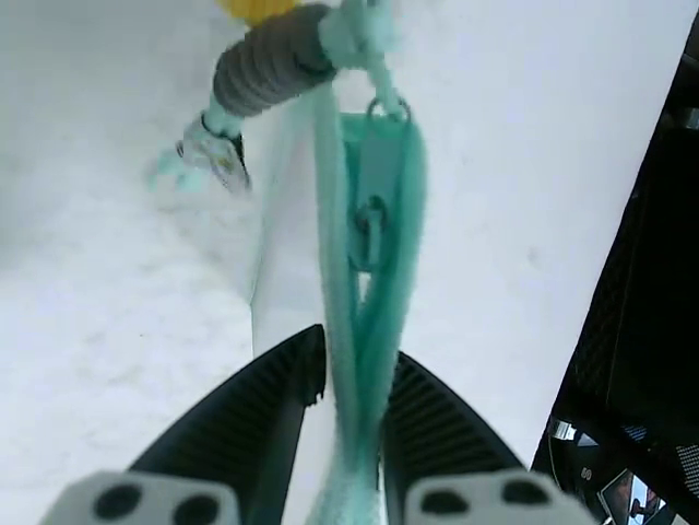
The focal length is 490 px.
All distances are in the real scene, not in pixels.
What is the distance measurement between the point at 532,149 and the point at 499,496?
0.39m

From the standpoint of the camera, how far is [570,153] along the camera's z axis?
44.8 centimetres

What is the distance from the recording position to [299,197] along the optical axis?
308 millimetres

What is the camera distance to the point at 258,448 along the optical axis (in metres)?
0.09

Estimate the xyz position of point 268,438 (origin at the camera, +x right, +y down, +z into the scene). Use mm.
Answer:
(-18, 34, 95)

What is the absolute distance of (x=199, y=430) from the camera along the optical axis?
0.09 m

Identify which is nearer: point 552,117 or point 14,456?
point 14,456

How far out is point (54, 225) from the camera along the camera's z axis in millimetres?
251

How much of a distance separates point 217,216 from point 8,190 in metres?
0.10

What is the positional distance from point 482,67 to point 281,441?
33.6 cm

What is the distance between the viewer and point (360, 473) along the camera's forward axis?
0.377 ft

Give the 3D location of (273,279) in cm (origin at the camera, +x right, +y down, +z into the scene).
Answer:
(-5.6, 1.1, 31.8)

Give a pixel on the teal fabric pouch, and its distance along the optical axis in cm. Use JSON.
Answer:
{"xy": [366, 209], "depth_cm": 11.6}

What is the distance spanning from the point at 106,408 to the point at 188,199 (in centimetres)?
13.6

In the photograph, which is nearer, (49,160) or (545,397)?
(49,160)

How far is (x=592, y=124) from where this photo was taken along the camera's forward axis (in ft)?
1.48

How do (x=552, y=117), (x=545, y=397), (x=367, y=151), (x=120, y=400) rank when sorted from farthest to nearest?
(x=545, y=397), (x=552, y=117), (x=120, y=400), (x=367, y=151)

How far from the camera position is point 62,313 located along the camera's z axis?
0.876ft
